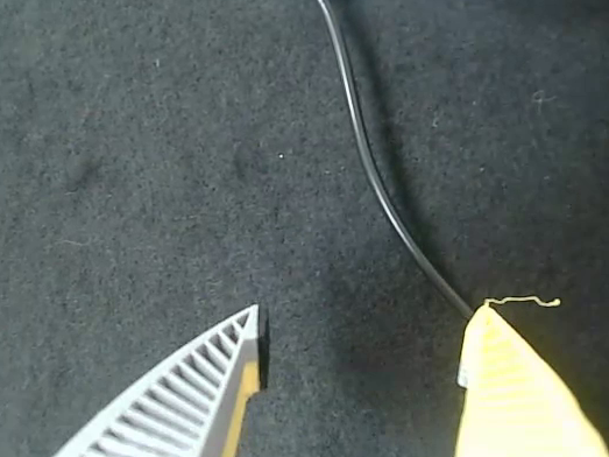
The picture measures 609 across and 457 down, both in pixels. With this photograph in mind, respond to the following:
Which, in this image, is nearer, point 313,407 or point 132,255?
point 313,407

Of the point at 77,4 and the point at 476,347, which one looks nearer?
the point at 476,347

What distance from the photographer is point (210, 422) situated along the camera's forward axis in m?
0.088

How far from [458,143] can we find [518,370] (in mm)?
62

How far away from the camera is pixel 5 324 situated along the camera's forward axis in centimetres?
17.7

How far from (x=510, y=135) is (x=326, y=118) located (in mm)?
49

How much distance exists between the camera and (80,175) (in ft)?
0.570

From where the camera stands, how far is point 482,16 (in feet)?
0.465

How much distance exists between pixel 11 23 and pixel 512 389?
7.76 inches

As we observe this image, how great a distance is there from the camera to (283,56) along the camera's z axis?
0.514 feet

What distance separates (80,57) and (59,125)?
24 millimetres

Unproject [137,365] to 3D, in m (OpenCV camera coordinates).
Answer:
(-0.051, 0.042, 0.162)

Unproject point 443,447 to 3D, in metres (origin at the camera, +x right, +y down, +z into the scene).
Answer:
(0.035, 0.055, 0.136)

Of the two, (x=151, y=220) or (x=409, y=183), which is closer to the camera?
(x=409, y=183)

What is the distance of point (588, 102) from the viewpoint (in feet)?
0.436

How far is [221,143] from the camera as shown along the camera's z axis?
16.0cm

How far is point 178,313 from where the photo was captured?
0.160m

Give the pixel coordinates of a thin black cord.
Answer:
(367, 161)
